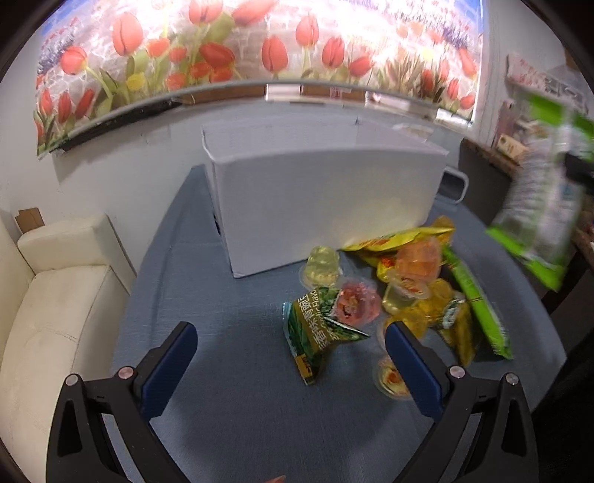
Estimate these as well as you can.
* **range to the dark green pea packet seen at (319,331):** 6 in.
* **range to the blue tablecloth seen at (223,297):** 8 in.
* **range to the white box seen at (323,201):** 8 in.
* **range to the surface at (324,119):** 13 in.
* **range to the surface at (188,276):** 9 in.
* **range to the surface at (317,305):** 6 in.
